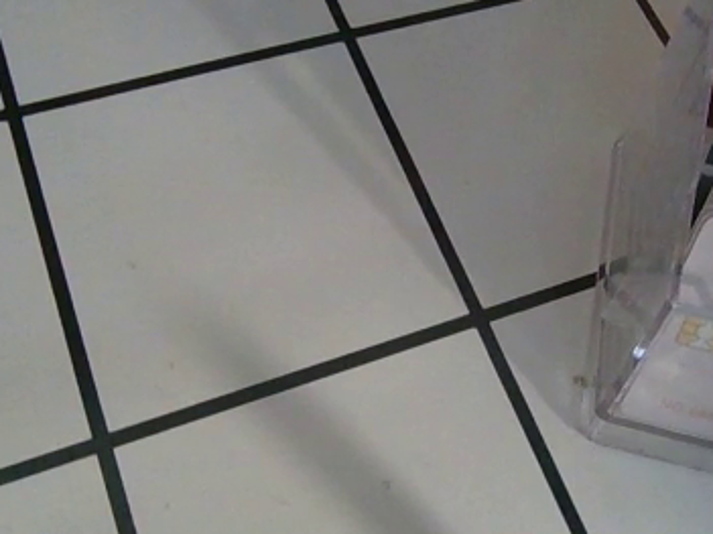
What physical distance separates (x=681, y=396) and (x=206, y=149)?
0.14 m

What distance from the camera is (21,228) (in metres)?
0.21

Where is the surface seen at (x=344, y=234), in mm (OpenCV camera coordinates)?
(-3, -9, 221)

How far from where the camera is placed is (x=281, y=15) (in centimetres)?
25.4

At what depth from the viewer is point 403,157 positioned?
0.23 meters

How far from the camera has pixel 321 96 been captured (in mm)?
241

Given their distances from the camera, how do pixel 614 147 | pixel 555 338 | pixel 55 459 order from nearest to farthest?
pixel 55 459
pixel 555 338
pixel 614 147

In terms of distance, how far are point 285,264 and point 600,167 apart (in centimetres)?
9.8

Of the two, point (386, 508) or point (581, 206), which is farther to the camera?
point (581, 206)

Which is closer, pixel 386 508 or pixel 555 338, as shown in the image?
pixel 386 508

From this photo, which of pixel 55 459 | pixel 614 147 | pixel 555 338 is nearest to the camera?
pixel 55 459

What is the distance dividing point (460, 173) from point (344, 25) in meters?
0.06

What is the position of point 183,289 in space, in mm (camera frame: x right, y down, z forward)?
(-44, 6, 210)

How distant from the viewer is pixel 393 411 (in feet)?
0.65

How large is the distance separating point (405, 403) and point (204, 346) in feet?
0.17

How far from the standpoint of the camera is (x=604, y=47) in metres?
0.26

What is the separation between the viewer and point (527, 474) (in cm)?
19.4

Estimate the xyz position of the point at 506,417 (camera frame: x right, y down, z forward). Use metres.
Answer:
(0.038, 0.038, 0.201)

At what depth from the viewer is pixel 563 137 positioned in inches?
9.52

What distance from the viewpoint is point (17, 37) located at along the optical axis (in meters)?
0.24

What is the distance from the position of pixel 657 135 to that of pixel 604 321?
50mm

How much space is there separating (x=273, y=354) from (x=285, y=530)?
0.04 meters

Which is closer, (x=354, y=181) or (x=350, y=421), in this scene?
(x=350, y=421)
